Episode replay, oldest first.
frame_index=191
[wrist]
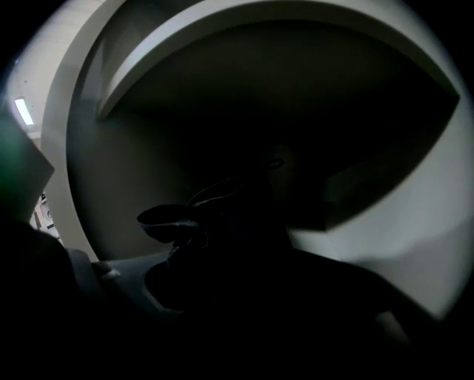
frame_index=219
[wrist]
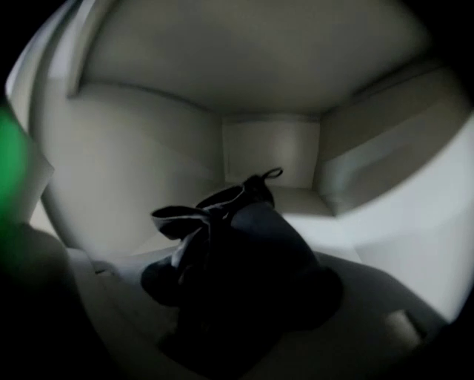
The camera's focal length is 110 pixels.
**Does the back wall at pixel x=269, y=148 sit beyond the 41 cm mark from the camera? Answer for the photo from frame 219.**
Nope

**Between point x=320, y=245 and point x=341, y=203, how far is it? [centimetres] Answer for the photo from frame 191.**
7.9

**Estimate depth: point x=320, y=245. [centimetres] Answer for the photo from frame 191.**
15.4

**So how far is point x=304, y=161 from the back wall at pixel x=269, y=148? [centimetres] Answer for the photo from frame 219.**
10.5

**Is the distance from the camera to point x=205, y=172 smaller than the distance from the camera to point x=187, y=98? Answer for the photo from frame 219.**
Nope

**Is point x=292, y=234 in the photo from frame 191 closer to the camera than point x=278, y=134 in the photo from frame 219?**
Yep

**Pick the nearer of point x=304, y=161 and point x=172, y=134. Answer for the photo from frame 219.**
point x=172, y=134

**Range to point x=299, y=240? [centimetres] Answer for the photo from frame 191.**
17.8

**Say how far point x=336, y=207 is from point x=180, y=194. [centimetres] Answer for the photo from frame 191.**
28.7

